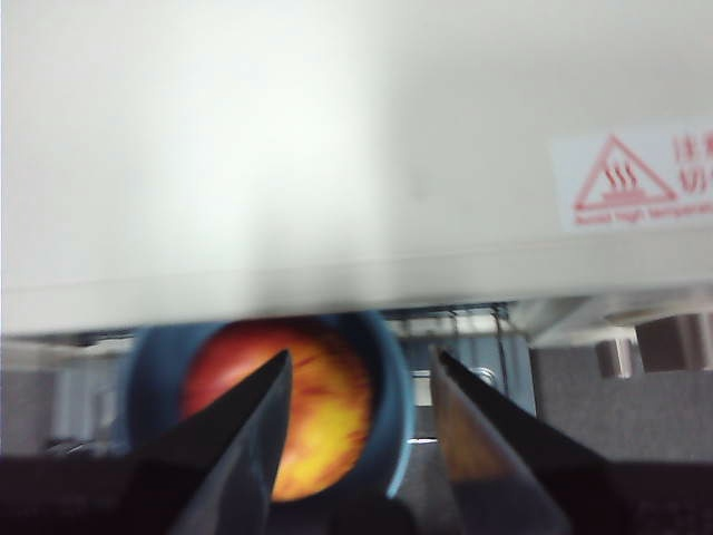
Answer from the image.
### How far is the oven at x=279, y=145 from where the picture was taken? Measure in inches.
Around 5.1 in

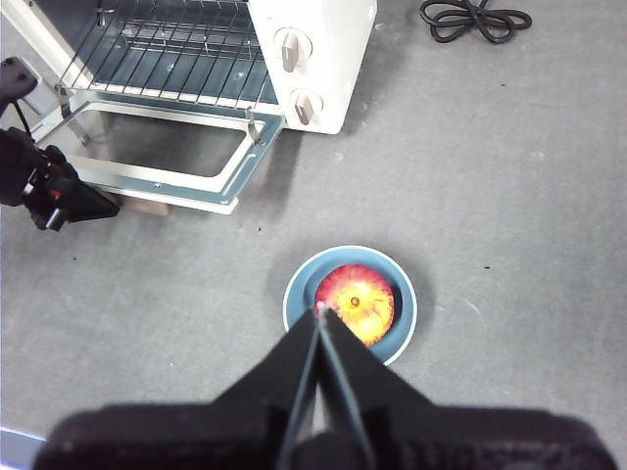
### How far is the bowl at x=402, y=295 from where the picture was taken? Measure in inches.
Around 16.3 in

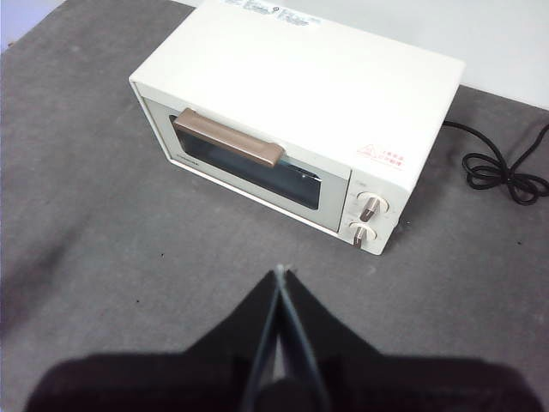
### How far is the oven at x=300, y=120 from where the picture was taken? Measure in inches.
Around 16.9 in

